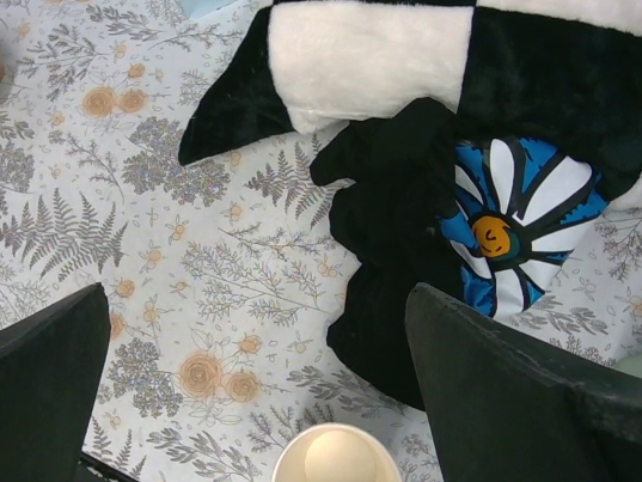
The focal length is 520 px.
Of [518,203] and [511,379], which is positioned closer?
[511,379]

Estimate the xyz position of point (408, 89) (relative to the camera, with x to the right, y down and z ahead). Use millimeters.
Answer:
(67, -119, 412)

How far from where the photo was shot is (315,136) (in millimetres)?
535

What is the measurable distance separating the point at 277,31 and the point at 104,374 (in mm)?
353

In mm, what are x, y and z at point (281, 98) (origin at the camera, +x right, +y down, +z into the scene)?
(-35, -124, 446)

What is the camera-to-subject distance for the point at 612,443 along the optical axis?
0.220 ft

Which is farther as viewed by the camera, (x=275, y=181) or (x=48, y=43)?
(x=48, y=43)

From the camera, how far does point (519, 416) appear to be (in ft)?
0.293

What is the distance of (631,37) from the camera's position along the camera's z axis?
1.157 ft

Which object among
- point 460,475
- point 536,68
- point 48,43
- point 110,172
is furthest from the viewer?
point 48,43

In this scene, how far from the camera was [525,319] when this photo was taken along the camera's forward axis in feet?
1.573

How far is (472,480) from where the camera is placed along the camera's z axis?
0.355 feet

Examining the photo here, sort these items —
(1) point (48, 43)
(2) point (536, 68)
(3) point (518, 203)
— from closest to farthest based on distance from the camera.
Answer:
(2) point (536, 68) < (3) point (518, 203) < (1) point (48, 43)

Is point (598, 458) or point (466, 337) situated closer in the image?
point (598, 458)

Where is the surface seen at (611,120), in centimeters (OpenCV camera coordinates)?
(20.0, -8.4, 38.2)

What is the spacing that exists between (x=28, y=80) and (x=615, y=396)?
2.189 feet

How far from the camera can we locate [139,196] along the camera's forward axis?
528 millimetres

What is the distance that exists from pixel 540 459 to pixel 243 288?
42.9cm

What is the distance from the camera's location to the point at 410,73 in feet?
1.309

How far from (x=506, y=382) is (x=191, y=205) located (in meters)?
0.464

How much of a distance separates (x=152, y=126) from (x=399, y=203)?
286 millimetres

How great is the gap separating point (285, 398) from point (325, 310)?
88 mm

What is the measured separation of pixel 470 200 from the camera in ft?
1.446
